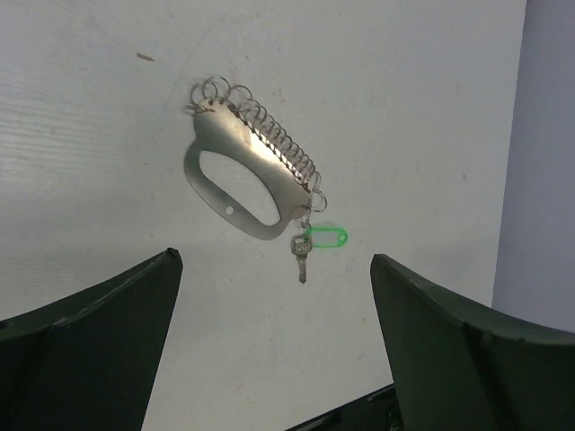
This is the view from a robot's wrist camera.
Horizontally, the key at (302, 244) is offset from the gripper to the right.
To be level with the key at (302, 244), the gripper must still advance 5.3 inches.
